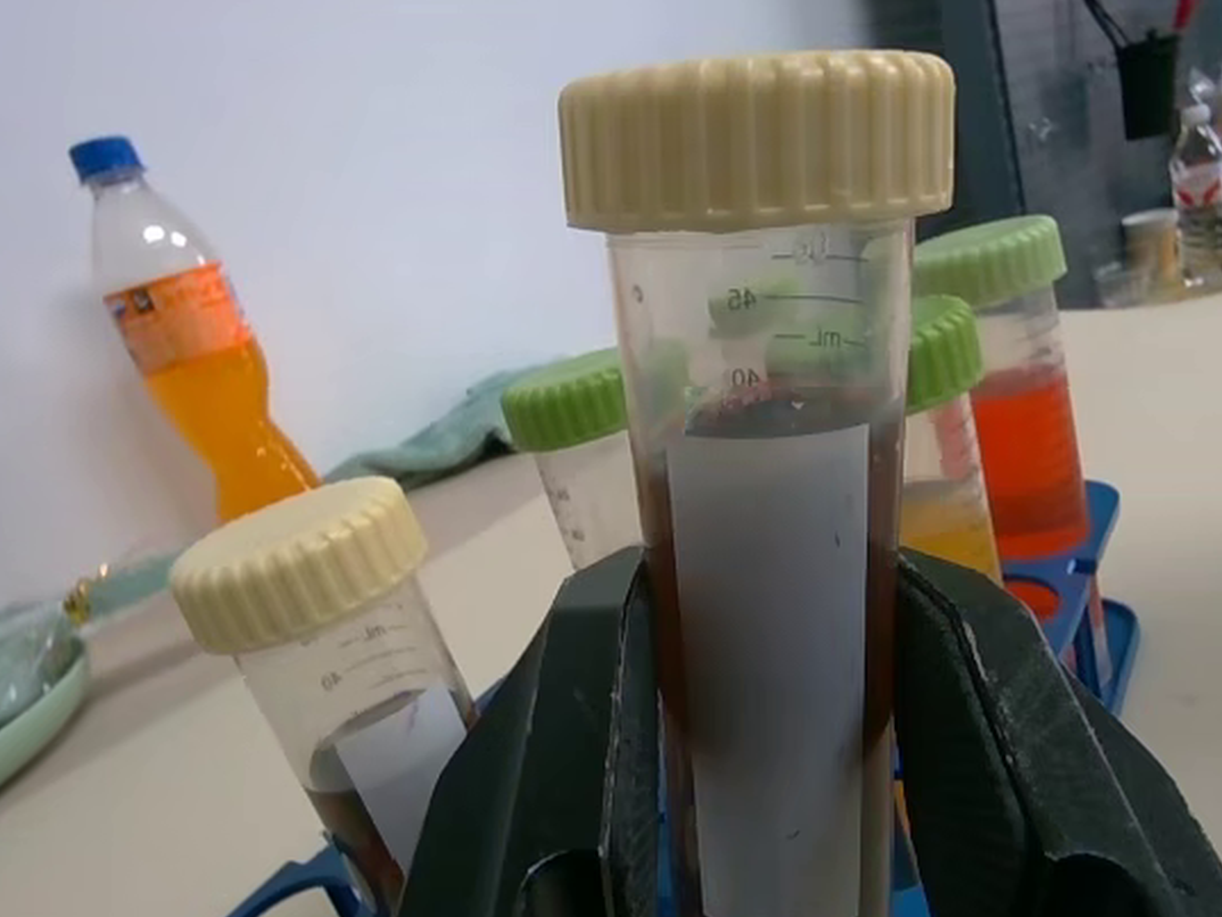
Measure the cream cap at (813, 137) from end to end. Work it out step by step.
True size ≈ 3.1 cm
Edges: (562, 156), (952, 128)
Size in the image = sqrt((952 - 562)^2 + (156 - 128)^2) = 391 px
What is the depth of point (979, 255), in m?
0.191
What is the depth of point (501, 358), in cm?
72.7
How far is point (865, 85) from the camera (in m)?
0.063
